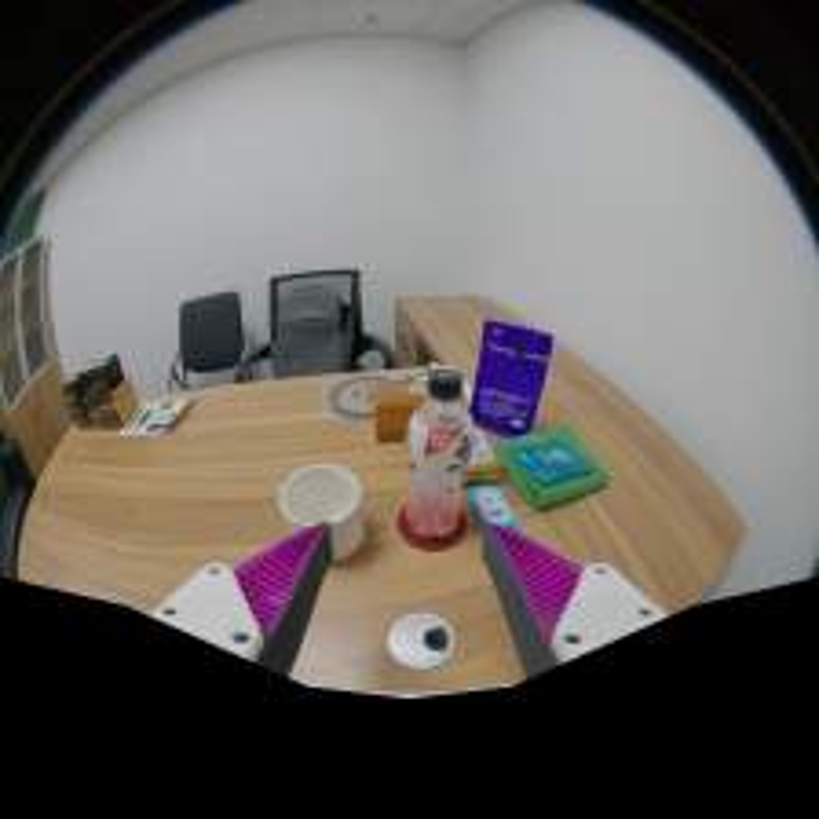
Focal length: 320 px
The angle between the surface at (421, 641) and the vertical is 89°.
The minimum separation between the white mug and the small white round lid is 9.1 centimeters.
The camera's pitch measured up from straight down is 57°.
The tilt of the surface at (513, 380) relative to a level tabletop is 79°.
